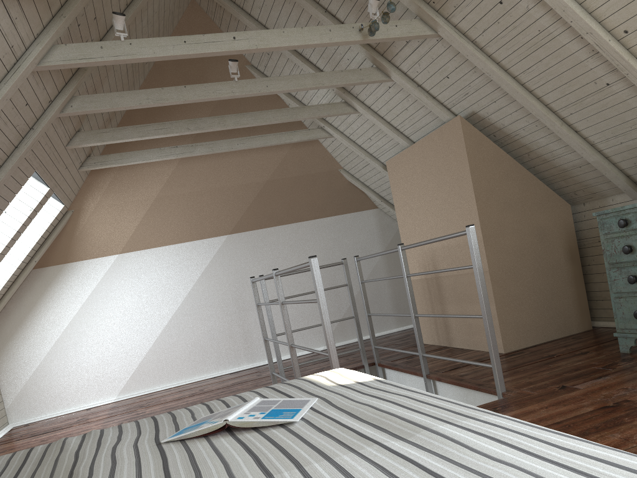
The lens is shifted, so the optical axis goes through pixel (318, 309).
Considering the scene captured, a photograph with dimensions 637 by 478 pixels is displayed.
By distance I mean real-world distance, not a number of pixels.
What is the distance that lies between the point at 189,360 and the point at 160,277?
809 millimetres

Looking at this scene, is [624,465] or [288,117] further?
[288,117]

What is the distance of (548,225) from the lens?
11.9 ft

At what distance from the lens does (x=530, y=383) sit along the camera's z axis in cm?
272

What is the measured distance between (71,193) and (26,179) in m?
1.13

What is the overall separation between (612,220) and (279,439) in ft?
8.24

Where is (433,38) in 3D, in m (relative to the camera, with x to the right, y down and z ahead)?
(0.64, -1.51, 3.05)

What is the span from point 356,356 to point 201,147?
2115 millimetres

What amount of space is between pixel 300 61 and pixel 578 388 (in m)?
2.87

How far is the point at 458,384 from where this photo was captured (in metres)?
3.03

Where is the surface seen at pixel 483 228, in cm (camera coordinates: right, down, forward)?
(105, -52, 348)

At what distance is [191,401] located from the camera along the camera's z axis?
4.14 meters

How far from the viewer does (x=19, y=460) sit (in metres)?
1.28

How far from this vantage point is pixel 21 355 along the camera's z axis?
4.73 m

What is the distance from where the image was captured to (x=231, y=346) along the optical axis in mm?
5243

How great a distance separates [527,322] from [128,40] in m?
2.80

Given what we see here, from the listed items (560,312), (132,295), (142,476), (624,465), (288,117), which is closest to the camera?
(624,465)

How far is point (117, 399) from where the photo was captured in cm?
492

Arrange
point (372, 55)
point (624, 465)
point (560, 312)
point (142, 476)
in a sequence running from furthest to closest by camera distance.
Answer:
point (560, 312), point (372, 55), point (142, 476), point (624, 465)

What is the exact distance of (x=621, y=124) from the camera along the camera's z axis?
2.88 meters

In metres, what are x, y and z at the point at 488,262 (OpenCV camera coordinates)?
(1.08, -0.31, 3.49)

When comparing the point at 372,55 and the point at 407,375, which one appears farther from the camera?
the point at 407,375

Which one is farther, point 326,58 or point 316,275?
point 326,58
